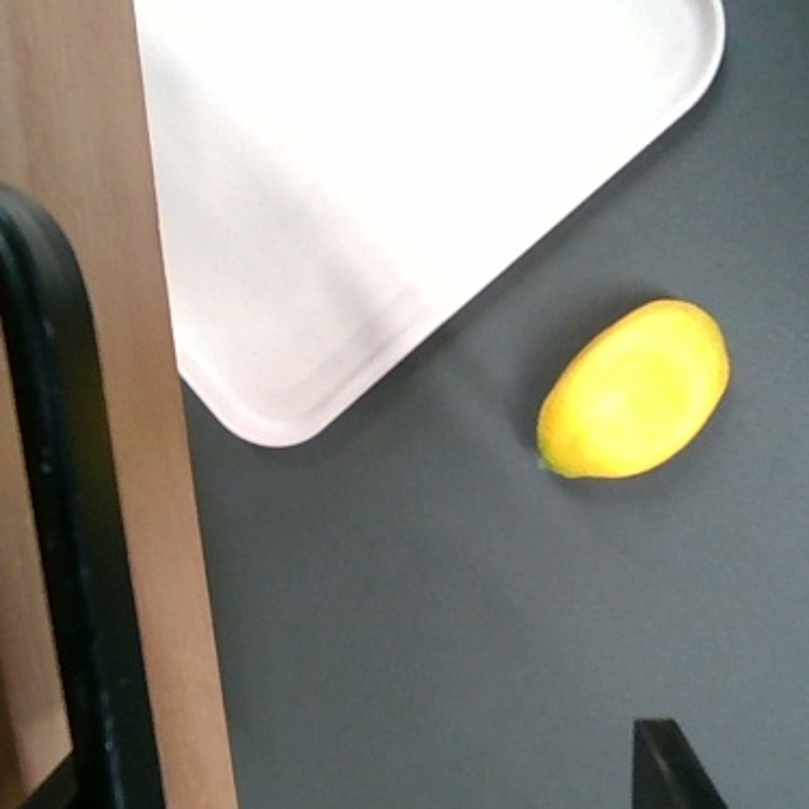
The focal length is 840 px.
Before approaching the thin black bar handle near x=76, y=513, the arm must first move 36 mm to the left and 50 mm up.
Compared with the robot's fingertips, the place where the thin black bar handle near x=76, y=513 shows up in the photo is higher.
